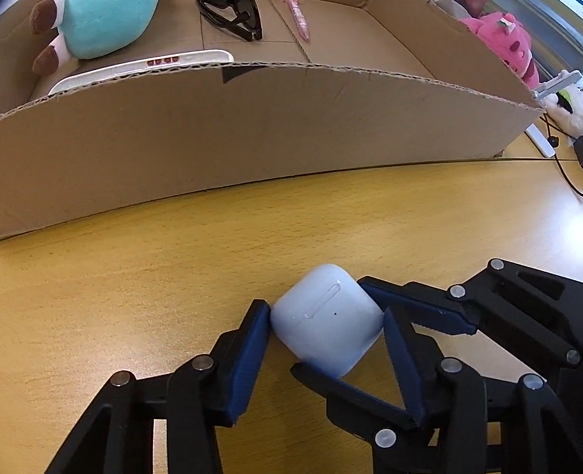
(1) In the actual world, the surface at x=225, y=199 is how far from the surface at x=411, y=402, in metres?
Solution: Approximately 0.129 m.
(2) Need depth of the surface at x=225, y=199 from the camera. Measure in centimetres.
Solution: Maybe 15.3 cm.
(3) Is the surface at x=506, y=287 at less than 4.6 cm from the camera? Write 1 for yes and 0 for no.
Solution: 0
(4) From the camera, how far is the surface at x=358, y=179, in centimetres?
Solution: Depth: 17.8 cm.
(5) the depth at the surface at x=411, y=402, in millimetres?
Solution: Depth: 68 mm.
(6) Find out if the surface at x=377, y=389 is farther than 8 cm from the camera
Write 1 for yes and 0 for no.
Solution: 1
